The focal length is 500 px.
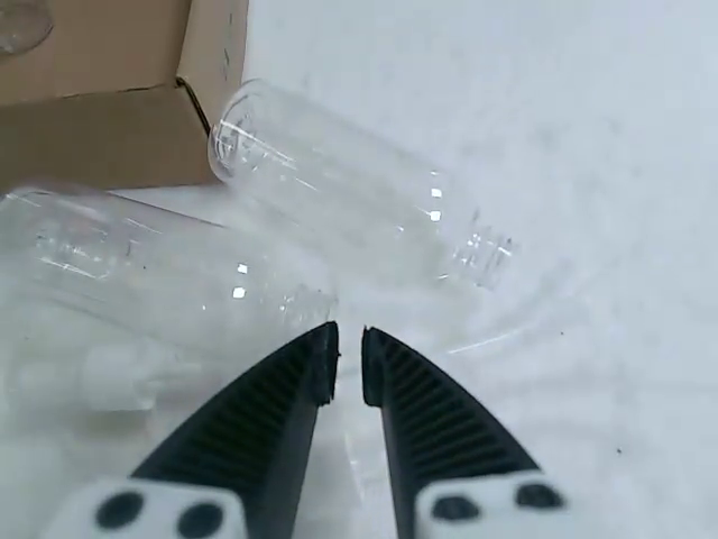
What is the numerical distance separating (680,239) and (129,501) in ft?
0.65

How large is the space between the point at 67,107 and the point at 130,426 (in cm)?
10.9

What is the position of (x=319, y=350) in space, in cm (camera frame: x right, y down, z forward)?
(-1.2, 2.0, 12.7)

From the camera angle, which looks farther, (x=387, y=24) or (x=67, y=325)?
(x=387, y=24)

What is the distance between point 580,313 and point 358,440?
9.0cm

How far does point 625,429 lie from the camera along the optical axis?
6.43 inches

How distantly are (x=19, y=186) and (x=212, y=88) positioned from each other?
9.3cm

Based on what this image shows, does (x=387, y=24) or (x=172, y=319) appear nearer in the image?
(x=172, y=319)

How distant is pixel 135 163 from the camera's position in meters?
0.20

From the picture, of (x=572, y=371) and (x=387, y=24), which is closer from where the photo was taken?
(x=572, y=371)

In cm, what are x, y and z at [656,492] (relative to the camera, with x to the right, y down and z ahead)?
(8.9, 6.8, 15.5)

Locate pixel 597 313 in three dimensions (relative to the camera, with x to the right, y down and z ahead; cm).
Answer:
(8.2, 1.6, 18.0)

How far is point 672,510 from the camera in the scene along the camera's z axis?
15.3 cm

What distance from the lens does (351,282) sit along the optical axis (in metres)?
0.19

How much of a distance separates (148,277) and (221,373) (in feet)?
0.15

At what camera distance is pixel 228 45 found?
0.700ft

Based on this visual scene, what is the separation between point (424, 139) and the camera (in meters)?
0.21

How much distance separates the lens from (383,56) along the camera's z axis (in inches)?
9.28

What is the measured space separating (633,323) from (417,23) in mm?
168

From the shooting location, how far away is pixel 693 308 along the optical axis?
0.592ft

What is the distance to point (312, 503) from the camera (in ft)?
0.51
